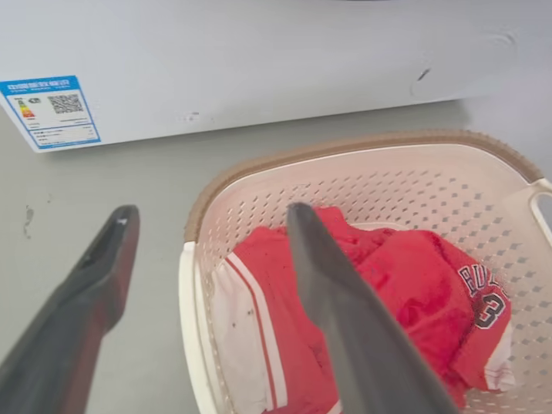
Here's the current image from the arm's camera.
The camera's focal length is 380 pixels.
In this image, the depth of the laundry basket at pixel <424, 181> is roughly 37.7 cm.
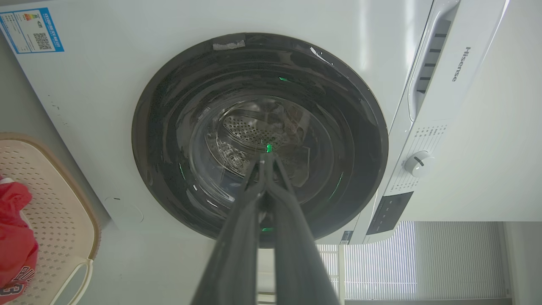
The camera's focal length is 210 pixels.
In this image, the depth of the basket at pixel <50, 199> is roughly 36.5 cm.
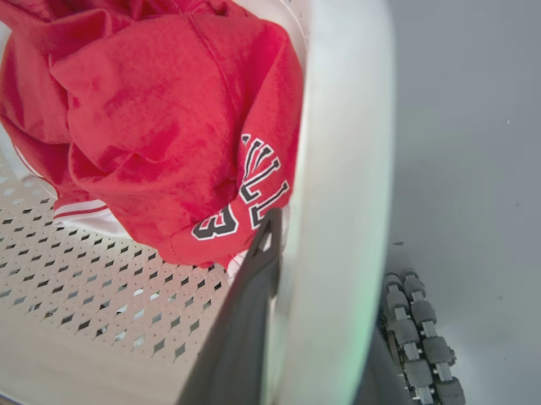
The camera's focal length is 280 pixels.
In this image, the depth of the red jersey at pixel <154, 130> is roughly 15.1 cm.
